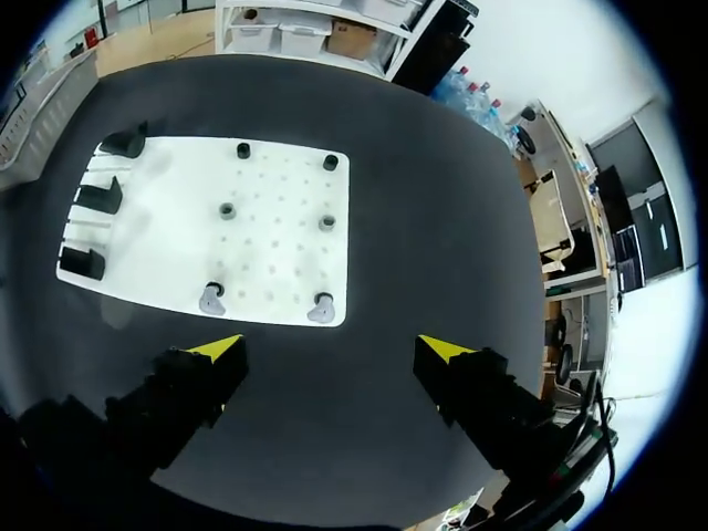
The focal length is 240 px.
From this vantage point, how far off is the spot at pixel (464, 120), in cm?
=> 33.1cm
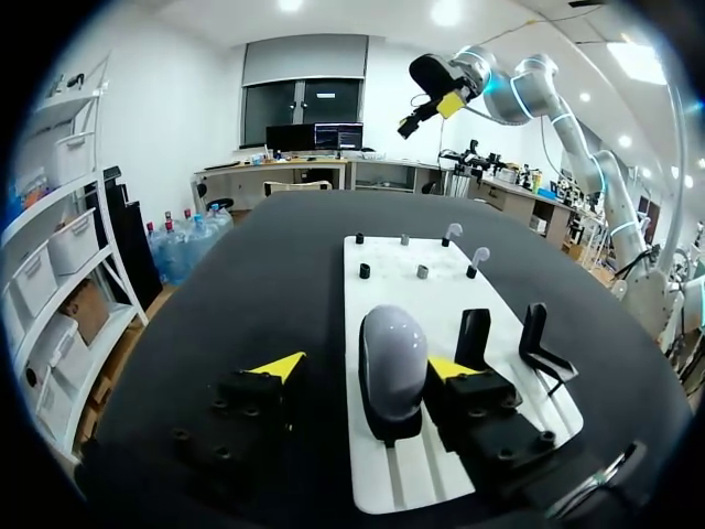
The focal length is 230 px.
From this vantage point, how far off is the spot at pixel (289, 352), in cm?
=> 15.2cm
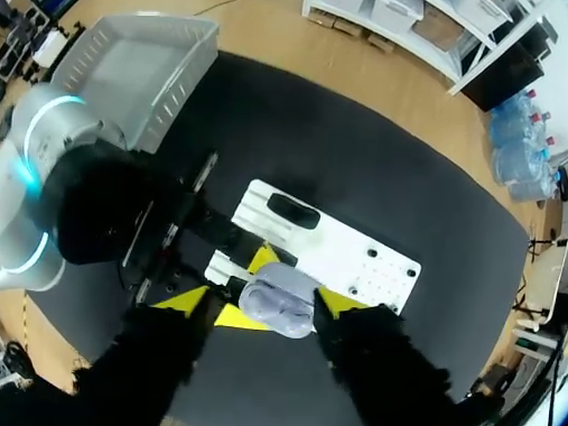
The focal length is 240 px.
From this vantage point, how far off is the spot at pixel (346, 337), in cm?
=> 7.9cm
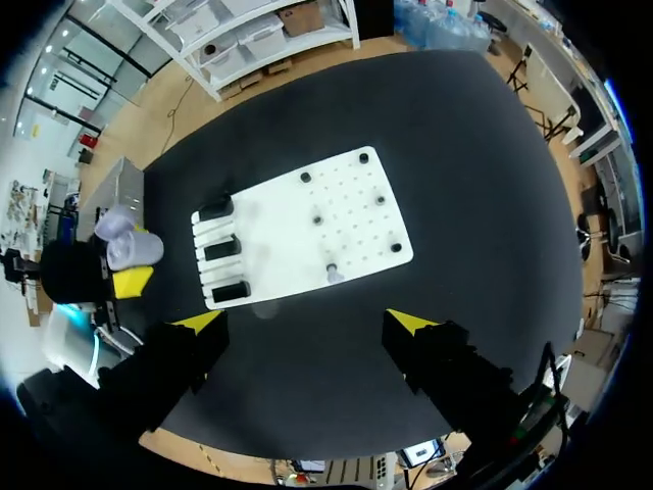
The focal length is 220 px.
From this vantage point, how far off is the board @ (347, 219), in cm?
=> 26.0cm
